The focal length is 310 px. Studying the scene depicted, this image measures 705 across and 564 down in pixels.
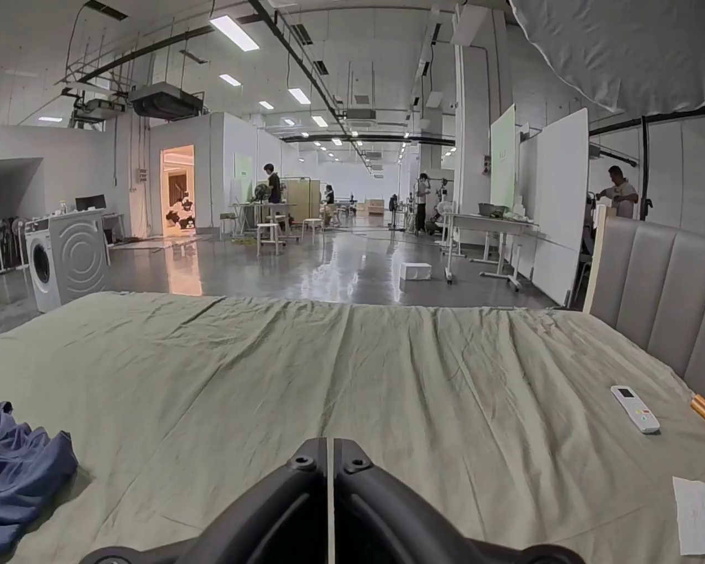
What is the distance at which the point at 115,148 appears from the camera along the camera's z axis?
5.605 metres

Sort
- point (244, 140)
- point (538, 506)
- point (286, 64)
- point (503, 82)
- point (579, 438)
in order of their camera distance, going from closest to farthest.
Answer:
point (538, 506)
point (579, 438)
point (503, 82)
point (286, 64)
point (244, 140)

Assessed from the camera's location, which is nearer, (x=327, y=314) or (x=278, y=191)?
(x=327, y=314)

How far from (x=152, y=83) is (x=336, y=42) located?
168.12 inches

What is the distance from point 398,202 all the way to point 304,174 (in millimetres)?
2320

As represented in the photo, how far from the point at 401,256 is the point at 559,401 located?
425.6 cm

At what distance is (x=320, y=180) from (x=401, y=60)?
11.576 ft

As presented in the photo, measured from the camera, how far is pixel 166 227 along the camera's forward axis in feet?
22.006

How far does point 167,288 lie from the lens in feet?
9.747

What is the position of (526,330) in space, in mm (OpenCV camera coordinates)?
(484, 124, 776)

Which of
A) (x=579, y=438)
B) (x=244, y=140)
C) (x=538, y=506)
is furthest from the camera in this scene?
(x=244, y=140)

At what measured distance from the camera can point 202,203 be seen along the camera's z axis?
665.3 cm

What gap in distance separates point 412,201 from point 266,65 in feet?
15.479

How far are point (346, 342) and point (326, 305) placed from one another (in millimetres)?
260

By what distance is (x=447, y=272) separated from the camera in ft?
11.051

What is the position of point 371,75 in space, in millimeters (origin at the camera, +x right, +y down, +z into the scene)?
(544, -5196, 6800)

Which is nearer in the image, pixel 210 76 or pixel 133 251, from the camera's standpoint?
pixel 133 251

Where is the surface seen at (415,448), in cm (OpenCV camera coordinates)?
(8.7, 22.1, 37.5)

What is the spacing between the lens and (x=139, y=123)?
19.189 ft

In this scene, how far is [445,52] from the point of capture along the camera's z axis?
5.429 meters

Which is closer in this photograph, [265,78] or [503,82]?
[503,82]

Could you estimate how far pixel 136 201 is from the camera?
6.145 metres

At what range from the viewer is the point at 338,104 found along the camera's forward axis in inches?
283.90
